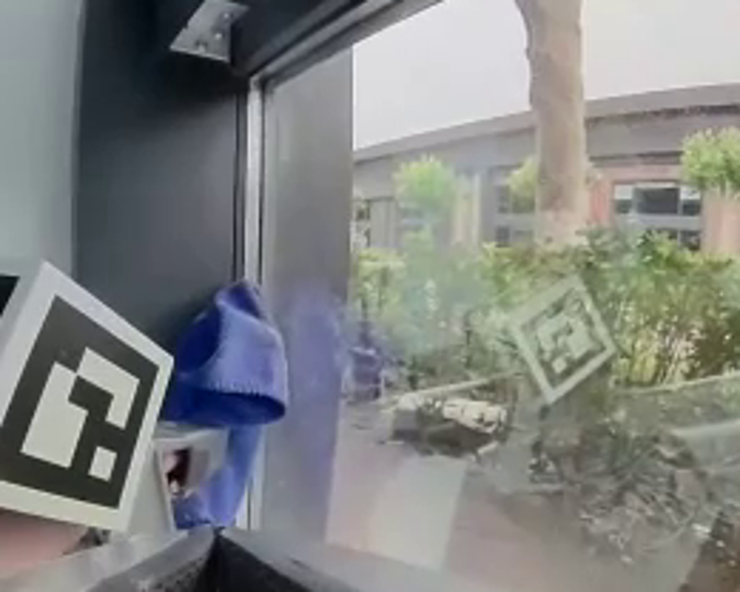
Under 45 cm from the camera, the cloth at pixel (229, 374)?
Yes

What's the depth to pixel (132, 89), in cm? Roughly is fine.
24 cm

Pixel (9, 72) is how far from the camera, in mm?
201 mm

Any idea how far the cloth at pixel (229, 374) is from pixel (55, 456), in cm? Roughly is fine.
14 cm

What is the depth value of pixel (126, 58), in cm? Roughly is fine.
23 cm

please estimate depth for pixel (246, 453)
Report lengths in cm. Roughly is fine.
24 cm

